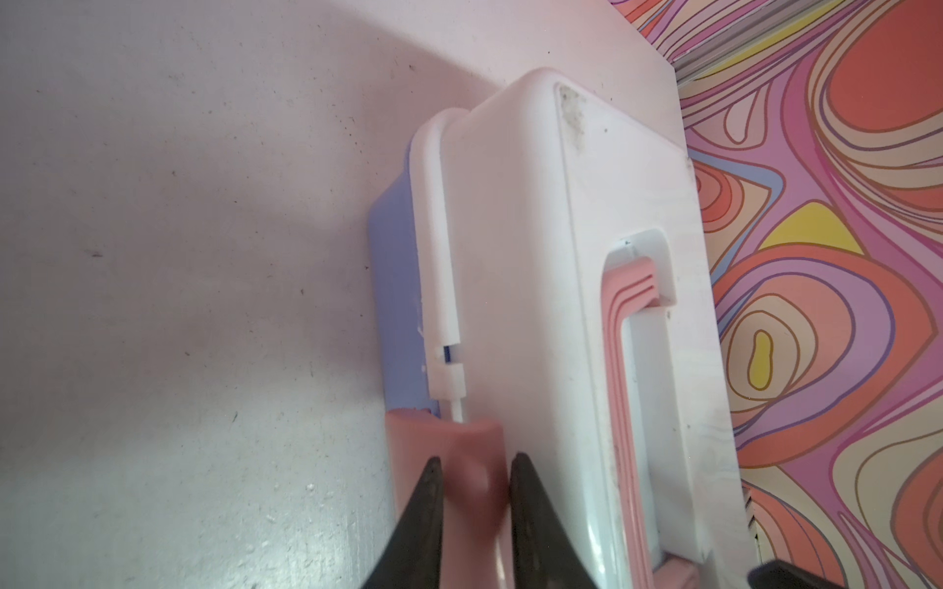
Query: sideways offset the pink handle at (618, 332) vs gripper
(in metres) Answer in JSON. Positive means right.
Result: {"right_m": 0.051}
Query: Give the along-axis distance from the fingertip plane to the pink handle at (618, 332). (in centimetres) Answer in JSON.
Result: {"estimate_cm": 3.6}
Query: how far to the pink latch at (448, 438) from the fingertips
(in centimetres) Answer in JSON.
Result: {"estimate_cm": 1.2}
